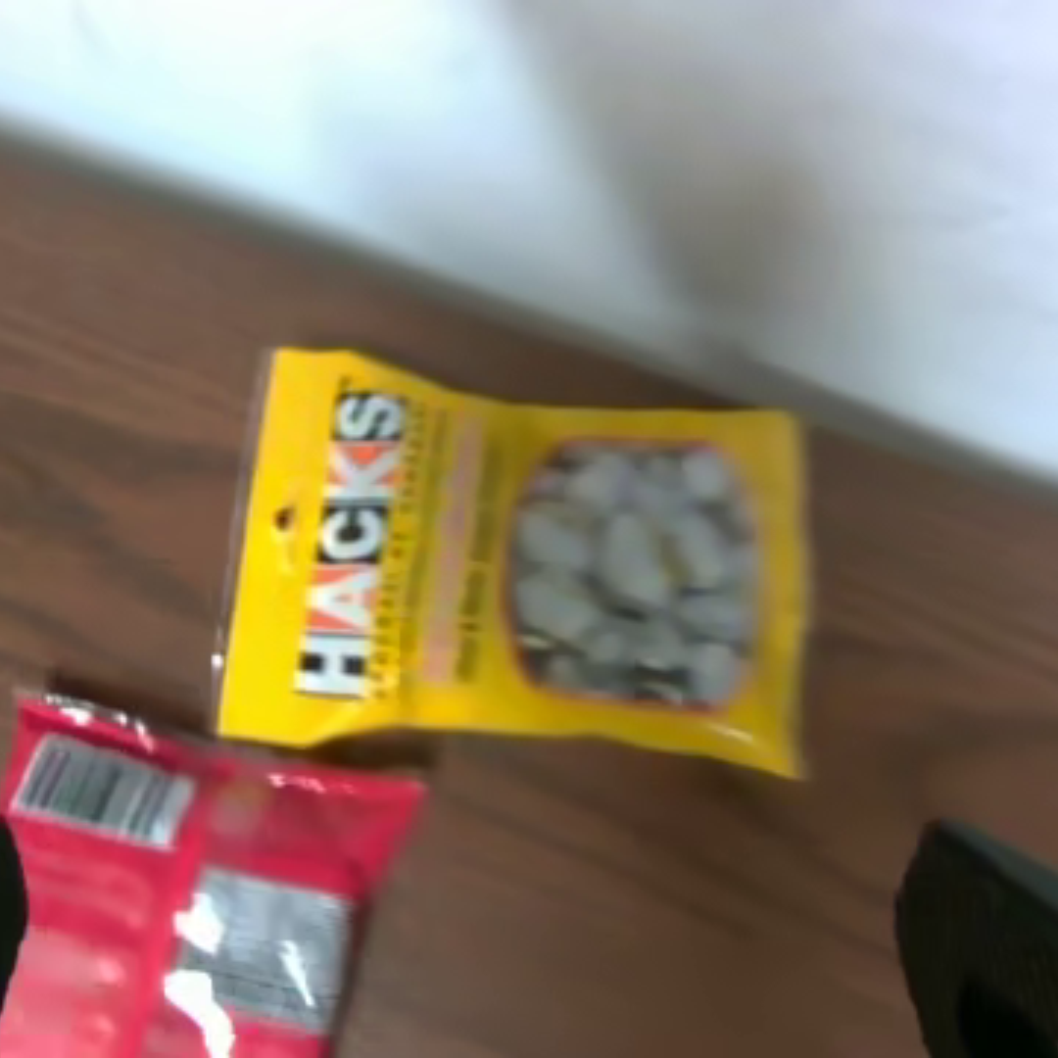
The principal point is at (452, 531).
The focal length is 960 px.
> What would the coordinates of the yellow plastic snack pouch be in the camera's reference frame (x right, y down, z forward), in cm?
1.9, 0.9, 26.9
